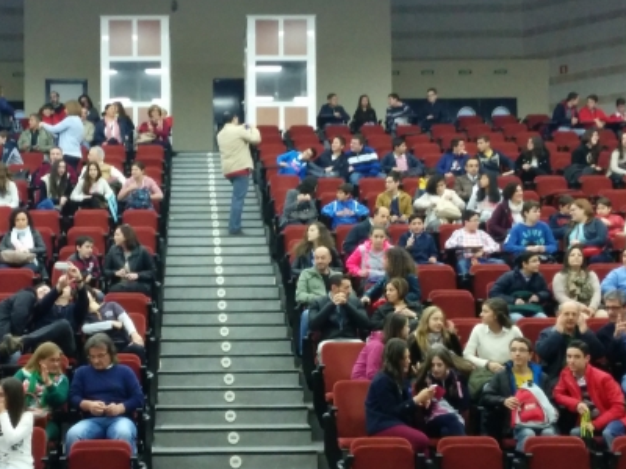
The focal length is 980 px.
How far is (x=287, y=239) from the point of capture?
8398 millimetres

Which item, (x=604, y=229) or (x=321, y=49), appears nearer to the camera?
(x=604, y=229)

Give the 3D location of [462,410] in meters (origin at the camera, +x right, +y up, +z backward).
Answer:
(0.91, -1.09, -6.21)

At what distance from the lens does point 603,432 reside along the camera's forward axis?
6143mm

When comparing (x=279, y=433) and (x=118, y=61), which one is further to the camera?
(x=118, y=61)

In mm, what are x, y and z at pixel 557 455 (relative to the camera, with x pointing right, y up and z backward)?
(1370, -1253, -5738)

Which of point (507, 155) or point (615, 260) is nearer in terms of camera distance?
point (615, 260)

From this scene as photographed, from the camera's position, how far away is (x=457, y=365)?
20.5 feet

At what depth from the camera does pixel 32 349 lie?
636cm

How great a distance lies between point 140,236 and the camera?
8.41m

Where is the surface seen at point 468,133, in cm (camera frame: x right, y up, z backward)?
(207, 136, -1356)

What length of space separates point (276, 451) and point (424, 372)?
107 centimetres

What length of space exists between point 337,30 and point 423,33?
2.44m

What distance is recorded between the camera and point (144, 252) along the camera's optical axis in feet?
25.0

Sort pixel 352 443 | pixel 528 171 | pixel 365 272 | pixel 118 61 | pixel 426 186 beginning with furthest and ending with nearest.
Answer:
pixel 118 61 → pixel 528 171 → pixel 426 186 → pixel 365 272 → pixel 352 443

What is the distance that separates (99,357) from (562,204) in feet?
16.7

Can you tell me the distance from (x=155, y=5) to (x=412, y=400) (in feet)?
34.5

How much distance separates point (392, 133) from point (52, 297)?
25.3 ft

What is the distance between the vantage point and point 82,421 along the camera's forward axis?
5757mm

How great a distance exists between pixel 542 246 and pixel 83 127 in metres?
5.65

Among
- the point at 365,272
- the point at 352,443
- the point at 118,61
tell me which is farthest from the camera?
the point at 118,61

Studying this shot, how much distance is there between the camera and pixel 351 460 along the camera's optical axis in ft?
18.5

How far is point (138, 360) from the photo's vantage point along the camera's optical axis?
637cm
